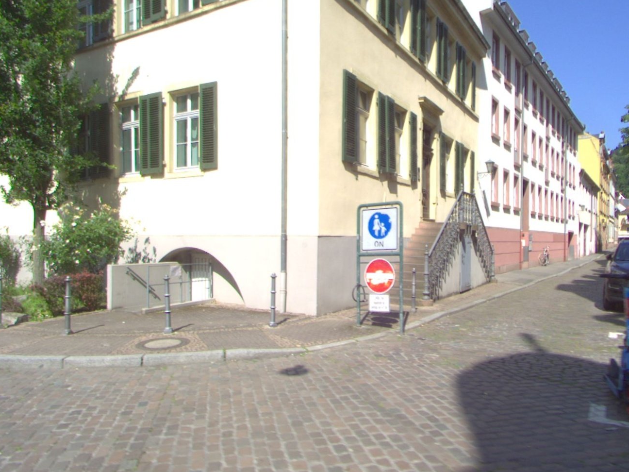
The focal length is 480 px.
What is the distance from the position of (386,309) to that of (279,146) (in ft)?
12.8

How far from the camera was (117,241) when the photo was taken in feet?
36.2

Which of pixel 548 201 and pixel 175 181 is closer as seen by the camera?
pixel 175 181

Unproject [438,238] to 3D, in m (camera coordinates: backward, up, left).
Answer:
(-11.47, -0.06, -3.04)

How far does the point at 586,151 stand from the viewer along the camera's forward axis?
199 ft

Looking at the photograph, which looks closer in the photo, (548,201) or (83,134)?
(83,134)

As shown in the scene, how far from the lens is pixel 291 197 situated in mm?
9662

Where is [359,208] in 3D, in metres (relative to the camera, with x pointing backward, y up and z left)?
(-10.67, 0.59, -1.04)

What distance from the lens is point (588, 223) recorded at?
4817cm

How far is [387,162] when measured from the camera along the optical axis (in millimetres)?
11694

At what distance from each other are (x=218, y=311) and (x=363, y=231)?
3440mm

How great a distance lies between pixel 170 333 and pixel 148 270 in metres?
3.86

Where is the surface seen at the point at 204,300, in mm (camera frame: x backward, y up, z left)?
(-11103, -1429, 2492)

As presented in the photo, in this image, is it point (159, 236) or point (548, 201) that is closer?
point (159, 236)

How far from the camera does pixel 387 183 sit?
11911 millimetres

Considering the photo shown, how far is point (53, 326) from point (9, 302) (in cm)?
180

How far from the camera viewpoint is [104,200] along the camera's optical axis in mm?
13066

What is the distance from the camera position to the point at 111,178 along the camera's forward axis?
506 inches

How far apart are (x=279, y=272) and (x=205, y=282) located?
9.50 ft

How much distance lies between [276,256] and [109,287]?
3674mm

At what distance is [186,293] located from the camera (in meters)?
12.0

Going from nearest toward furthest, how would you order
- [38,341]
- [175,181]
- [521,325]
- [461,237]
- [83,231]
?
1. [38,341]
2. [521,325]
3. [83,231]
4. [175,181]
5. [461,237]

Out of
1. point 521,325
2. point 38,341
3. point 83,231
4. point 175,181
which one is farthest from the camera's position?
point 175,181
